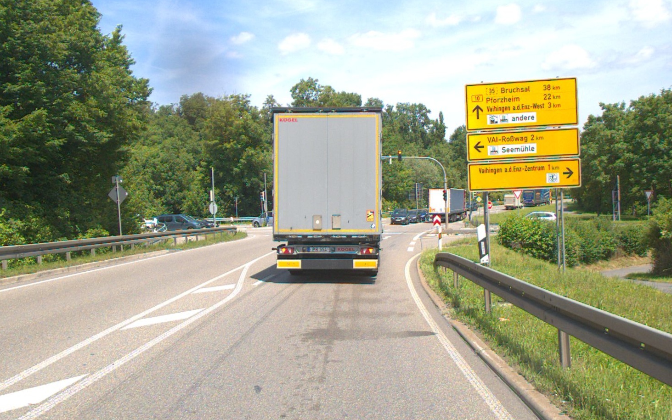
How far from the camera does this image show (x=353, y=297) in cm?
1462

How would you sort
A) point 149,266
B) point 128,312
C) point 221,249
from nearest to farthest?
point 128,312
point 149,266
point 221,249

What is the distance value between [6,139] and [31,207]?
385cm

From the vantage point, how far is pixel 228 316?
11.5 meters

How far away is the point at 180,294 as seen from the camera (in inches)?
578

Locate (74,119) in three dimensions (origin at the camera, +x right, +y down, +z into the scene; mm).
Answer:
(-9234, -3051, 26177)

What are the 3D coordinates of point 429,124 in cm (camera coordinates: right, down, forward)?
(262, -229, 2084)

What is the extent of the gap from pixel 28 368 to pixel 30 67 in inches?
720

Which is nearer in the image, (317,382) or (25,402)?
(25,402)

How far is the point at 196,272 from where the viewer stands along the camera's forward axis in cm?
2047

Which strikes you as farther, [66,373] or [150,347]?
[150,347]

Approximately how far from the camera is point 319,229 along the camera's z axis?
17008 mm

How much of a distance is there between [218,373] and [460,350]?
295 cm

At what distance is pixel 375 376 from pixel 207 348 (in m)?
2.49

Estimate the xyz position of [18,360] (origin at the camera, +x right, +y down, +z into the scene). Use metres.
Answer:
(-3.46, 1.56, 8.01)

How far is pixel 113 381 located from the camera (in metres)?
6.91

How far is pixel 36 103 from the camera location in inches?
937

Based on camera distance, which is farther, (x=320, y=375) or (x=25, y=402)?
(x=320, y=375)

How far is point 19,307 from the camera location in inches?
489

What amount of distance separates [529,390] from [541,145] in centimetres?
1480

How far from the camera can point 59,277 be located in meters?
18.4

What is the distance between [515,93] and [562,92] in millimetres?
1238

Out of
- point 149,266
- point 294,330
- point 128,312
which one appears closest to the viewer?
point 294,330
